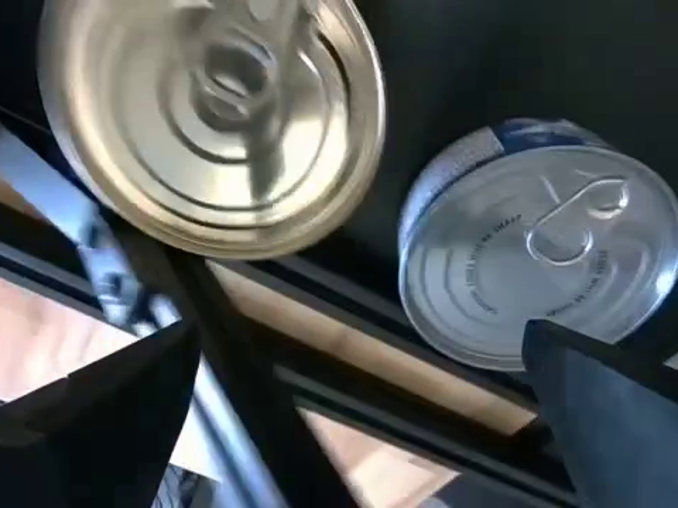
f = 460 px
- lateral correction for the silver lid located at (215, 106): left
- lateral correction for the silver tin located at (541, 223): right
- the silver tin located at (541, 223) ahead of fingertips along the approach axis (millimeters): 40
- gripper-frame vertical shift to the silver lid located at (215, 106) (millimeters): up 52
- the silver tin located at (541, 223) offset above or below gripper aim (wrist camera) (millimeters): up 17
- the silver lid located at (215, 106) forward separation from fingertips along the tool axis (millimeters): 24
